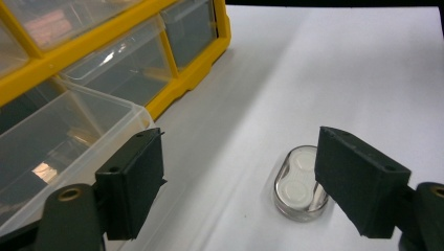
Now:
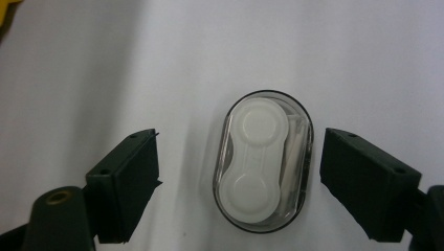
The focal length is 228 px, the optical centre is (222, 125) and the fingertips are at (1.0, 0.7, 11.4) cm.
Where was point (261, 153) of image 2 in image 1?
[305, 175]
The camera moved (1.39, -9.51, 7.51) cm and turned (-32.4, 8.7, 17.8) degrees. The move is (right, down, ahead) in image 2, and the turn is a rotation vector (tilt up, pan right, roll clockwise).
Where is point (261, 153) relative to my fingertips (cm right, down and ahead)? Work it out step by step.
Match in image 1: (305, 175)
Lens distortion: small
Without the rotation = (305, 175) rotated by (32.4, -8.7, -17.8) degrees = (262, 21)
Disparity in y = 21 - 153 = -132 px
Pixels from centre = 21 - 125 = -104 px
Depth = (focal length * move down - pixels from centre * move ahead) / disparity = (228 * (-9.51) - (-104) * 7.51) / (-132) = (-2168.28 - (-781.04)) / (-132) = -1387.24 / (-132) = 10.5 cm
Right of the camera = (x - centre x) * depth / focal length = (261 - 222) * 10.5 / 228 = 1.8 cm
Down from the camera = (y - centre y) * depth / focal length = (153 - 125) * 10.5 / 228 = 1.3 cm
From the fingertips = (right, down, depth) - fingertips = (1.8, 1.3, 10.5) - (1.0, 0.7, 11.4) = (0.8, 0.6, -0.9) cm
Between the fingers? yes
